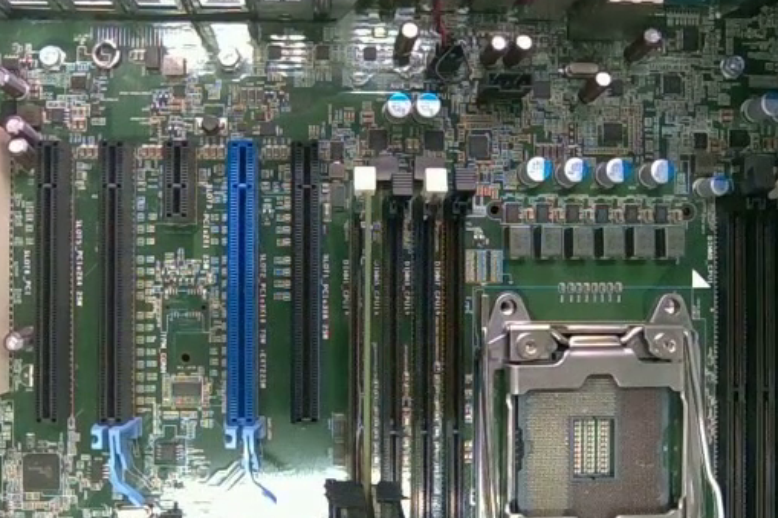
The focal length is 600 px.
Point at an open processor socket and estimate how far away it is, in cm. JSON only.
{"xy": [599, 439], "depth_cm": 19.9}
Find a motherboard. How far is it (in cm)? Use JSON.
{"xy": [191, 362], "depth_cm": 19.8}
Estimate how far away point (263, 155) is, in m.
0.199
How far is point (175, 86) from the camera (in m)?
0.199
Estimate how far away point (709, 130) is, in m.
0.204
